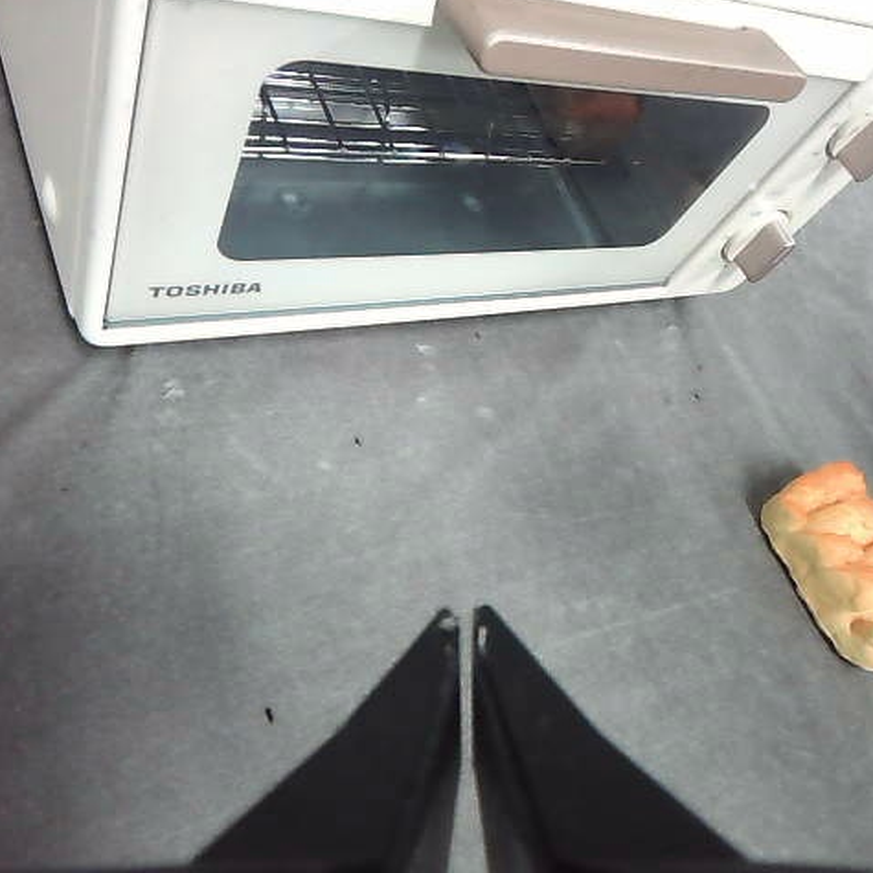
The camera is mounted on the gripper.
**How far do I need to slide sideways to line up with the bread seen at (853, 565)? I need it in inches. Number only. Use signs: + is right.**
7.5

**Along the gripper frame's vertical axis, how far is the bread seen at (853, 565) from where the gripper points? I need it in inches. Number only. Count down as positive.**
5.2

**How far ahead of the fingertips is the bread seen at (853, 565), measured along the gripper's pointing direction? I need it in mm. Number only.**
248

